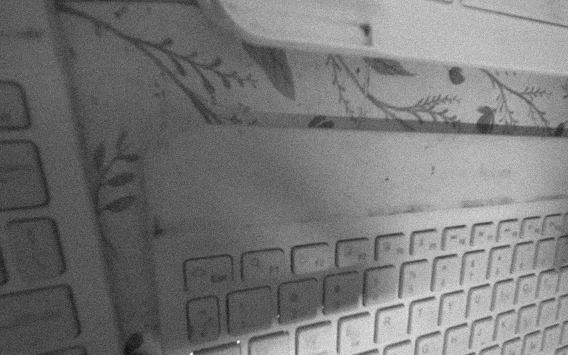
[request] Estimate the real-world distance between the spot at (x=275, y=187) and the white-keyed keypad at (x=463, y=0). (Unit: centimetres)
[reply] around 7.8 cm
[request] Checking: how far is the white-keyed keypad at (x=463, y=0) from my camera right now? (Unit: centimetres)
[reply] around 9.2 cm
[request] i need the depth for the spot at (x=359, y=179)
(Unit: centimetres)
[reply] around 10.4 cm
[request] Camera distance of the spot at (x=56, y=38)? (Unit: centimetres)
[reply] around 8.0 cm
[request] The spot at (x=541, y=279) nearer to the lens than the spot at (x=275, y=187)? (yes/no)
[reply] no
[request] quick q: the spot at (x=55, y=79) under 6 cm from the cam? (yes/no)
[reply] no
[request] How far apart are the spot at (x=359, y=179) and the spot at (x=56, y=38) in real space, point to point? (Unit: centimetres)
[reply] around 8.9 cm
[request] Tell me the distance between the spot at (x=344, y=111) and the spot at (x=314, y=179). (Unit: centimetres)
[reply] around 2.5 cm
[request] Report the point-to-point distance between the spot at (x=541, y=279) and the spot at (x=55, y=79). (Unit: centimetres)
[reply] around 21.1 cm
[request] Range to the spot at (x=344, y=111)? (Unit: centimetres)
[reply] around 10.4 cm
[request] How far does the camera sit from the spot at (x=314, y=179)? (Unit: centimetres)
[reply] around 9.9 cm
